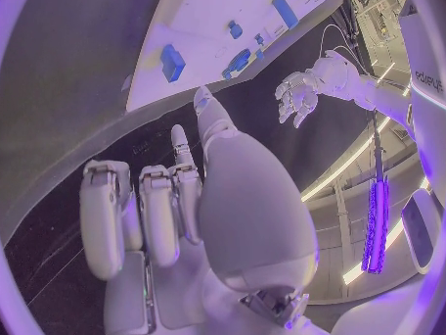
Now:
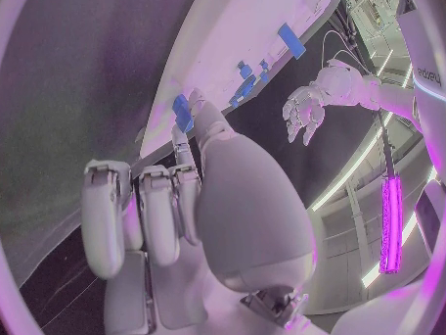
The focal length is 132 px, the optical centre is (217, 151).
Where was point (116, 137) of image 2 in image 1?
[103, 80]
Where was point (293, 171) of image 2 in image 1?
[283, 159]
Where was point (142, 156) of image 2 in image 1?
[128, 110]
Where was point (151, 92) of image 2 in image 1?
[139, 37]
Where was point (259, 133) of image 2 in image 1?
[252, 117]
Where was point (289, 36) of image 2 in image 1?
[284, 8]
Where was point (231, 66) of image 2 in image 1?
[222, 23]
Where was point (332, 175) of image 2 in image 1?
[320, 169]
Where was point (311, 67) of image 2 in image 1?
[310, 58]
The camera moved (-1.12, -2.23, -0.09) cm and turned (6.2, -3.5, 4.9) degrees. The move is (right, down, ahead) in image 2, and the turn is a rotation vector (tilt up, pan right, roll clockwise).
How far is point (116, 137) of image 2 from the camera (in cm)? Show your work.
Match in image 1: (103, 80)
Lens distortion: too large to triangulate
Estimated depth ≈ 9.7 cm
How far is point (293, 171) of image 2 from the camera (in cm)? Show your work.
Match in image 1: (283, 159)
Lens distortion: too large to triangulate
Estimated depth ≈ 117.1 cm
